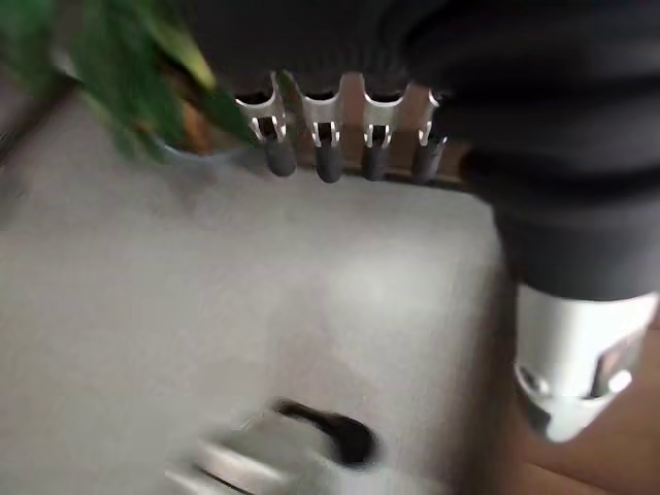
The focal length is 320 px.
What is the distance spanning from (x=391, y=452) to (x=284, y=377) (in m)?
0.231

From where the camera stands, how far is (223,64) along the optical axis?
0.079 meters

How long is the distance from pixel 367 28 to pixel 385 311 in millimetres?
598

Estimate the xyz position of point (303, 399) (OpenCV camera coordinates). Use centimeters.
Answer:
(-6.3, 25.0, 60.3)

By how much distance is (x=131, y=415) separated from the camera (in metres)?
0.632

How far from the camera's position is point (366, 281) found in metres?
0.658

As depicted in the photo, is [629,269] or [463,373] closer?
[629,269]

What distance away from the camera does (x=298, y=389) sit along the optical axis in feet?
1.997

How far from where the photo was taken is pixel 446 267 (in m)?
0.649

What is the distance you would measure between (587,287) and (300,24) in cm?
10.1

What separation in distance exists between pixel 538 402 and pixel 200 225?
74.1 cm

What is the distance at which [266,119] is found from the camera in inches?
5.05

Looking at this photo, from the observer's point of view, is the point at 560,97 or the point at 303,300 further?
the point at 303,300

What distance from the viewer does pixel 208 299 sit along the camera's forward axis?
68.4 centimetres

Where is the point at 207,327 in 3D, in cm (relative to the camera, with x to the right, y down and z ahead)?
(-26.6, 12.6, 66.5)

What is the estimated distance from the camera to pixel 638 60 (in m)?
0.053

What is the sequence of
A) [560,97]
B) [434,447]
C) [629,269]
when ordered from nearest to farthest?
[560,97], [629,269], [434,447]

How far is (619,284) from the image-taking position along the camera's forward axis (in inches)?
3.53

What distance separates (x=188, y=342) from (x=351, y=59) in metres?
0.697

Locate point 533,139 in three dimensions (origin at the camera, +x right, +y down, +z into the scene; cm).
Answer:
(4.1, -2.7, 6.8)

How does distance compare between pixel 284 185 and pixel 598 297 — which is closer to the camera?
pixel 598 297

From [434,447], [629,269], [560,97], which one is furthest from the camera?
[434,447]

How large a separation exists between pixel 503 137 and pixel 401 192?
66.1cm
